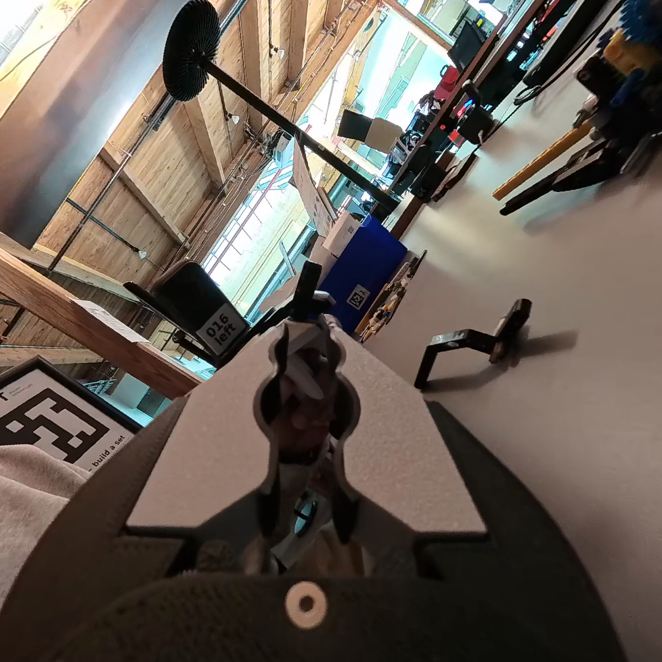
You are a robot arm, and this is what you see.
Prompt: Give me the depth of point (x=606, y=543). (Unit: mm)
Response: 99 mm.

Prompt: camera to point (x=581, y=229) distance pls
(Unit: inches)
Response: 8.6 in.

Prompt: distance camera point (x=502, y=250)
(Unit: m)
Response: 0.300 m.

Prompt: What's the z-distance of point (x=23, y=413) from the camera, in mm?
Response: 626 mm.

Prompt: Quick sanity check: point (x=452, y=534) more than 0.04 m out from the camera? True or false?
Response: True.

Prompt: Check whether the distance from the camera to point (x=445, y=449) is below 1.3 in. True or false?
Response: False.

